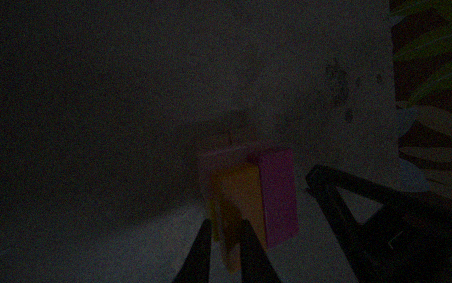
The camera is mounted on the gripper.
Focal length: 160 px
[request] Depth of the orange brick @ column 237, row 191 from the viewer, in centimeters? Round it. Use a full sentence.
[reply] From where the picture was taken, the orange brick @ column 237, row 191 is about 9 cm away.
